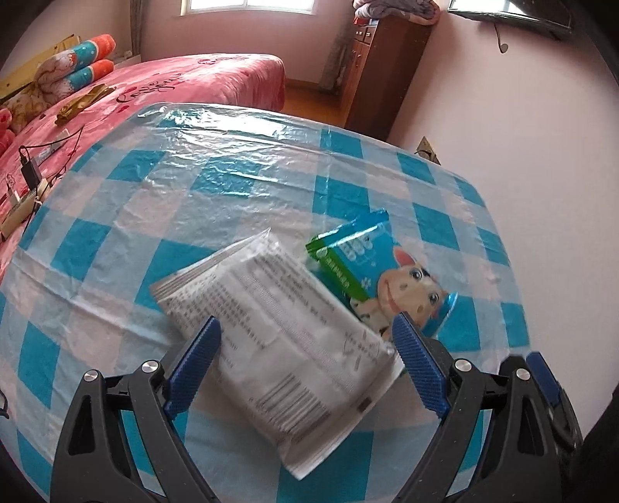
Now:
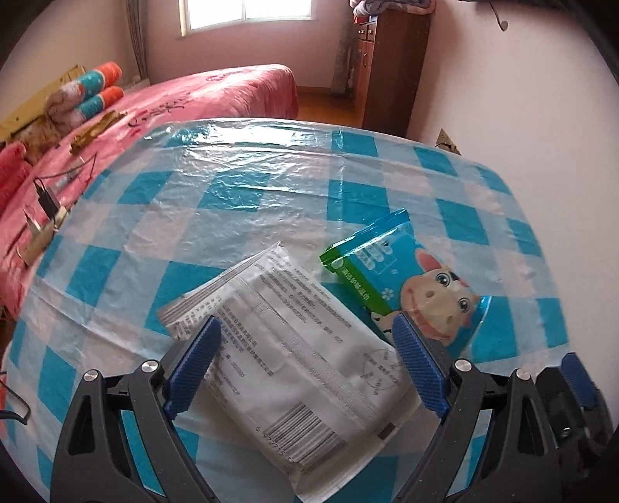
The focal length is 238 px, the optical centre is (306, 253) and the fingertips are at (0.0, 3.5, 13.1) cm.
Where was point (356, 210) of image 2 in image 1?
[340, 206]
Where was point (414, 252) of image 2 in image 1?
[392, 248]
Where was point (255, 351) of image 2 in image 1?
[248, 326]
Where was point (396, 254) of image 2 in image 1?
[376, 249]
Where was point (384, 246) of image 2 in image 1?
[365, 241]
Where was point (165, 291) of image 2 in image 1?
[157, 268]
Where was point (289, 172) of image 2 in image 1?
[279, 165]
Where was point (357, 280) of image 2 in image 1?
[340, 269]
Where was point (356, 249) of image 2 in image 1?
[339, 242]
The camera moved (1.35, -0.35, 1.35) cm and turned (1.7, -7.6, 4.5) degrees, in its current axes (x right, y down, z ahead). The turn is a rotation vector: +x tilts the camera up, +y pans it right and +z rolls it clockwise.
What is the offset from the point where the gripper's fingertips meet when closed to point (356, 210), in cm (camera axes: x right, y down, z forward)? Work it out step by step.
Same point in image 1: (340, 206)
Lens distortion: too large to triangulate
Depth ≈ 19.8 cm
Right of the camera ≈ 4.3 cm
Down from the camera ≈ -3.7 cm
Offset = (right, down, depth) - fingertips = (4.3, -3.7, 19.8) - (0.0, 3.5, 13.1) = (4.3, -7.2, 6.7) cm
Would the fingertips close on that exact spot? no
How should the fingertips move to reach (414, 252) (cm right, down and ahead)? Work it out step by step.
Same point in image 1: (392, 248)
Lens distortion: too large to triangulate
Depth ≈ 13.6 cm
Right of the camera ≈ 6.6 cm
Down from the camera ≈ -0.1 cm
Offset = (right, down, depth) - fingertips = (6.6, -0.1, 13.6) - (0.0, 3.5, 13.1) = (6.6, -3.6, 0.5) cm
Would the fingertips close on that exact spot? no
